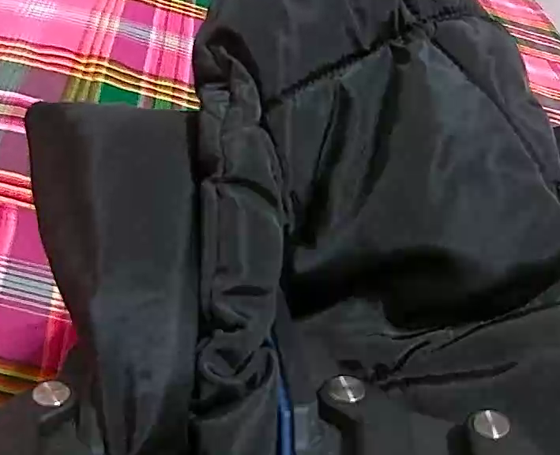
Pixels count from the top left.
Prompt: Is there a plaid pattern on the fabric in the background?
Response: Yes, there is.

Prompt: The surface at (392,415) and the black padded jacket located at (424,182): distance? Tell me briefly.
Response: Best guess: 71mm.

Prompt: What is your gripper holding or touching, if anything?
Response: It seems to be right at some black, puffy fabric, but it's not clear whether it is gripping it.

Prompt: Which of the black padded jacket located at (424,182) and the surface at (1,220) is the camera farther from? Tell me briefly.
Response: The surface at (1,220), I'd say.

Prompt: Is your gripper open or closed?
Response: It looks open.

